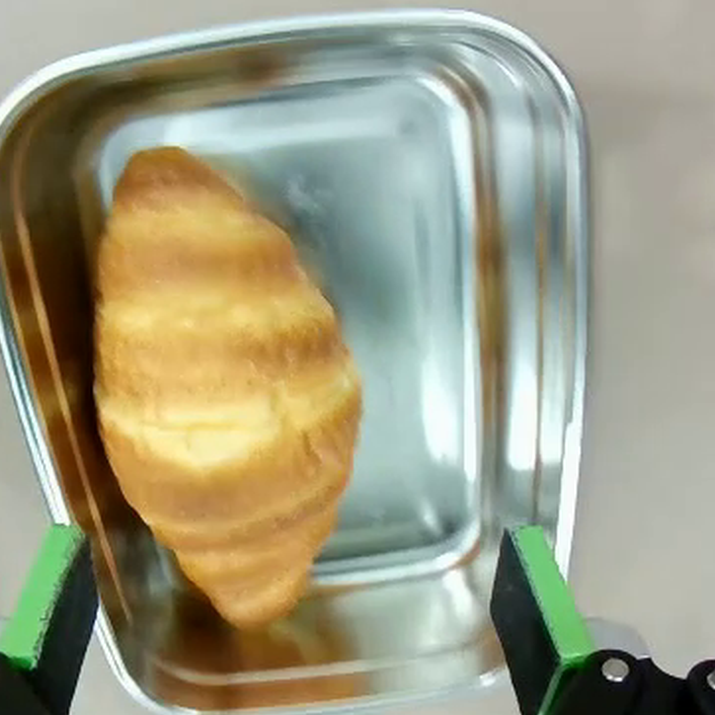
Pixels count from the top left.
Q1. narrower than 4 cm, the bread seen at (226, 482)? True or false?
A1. false

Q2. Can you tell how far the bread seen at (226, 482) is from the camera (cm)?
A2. 16.7 cm

